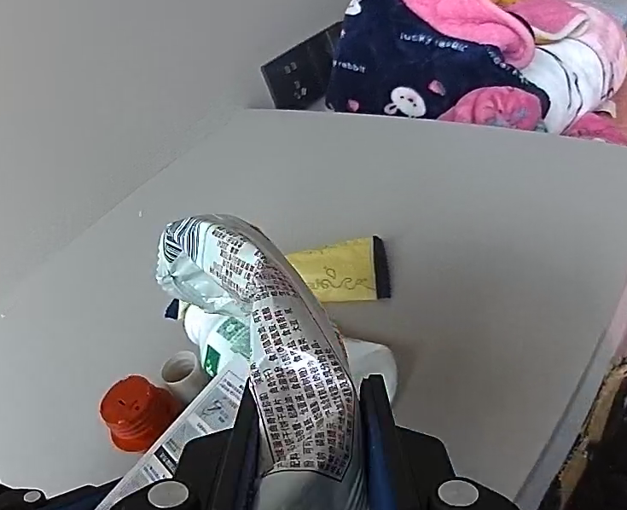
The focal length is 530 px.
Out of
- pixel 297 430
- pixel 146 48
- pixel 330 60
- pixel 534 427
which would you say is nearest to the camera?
pixel 297 430

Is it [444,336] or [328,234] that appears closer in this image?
[444,336]

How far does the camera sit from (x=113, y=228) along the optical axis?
515 millimetres

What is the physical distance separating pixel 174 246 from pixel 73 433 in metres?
0.229

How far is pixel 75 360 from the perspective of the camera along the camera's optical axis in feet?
1.202

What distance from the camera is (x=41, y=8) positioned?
0.438 m

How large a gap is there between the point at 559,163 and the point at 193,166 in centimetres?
37.7

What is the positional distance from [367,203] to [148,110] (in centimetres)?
30.6

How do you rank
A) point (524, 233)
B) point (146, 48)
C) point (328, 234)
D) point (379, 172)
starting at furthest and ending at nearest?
point (146, 48)
point (379, 172)
point (328, 234)
point (524, 233)

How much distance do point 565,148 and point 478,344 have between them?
0.647 feet

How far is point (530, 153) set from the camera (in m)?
0.378

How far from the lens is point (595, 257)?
0.279m

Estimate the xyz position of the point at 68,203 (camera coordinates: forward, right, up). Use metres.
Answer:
(0.517, -0.262, 0.056)

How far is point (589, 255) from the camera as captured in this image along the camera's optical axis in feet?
0.928

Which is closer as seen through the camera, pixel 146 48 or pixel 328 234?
pixel 328 234

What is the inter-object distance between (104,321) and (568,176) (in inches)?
14.56

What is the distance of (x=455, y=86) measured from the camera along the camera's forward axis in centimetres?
57.3

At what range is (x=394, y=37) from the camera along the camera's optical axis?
605 millimetres

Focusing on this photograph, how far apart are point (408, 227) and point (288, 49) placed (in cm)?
42.2

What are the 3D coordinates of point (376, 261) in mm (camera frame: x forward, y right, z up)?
(333, 40, -4)

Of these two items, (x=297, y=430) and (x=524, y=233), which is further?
(x=524, y=233)

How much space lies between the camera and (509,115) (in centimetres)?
50.7

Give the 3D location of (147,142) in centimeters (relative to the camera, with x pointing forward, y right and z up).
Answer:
(56.9, -18.9, 12.8)
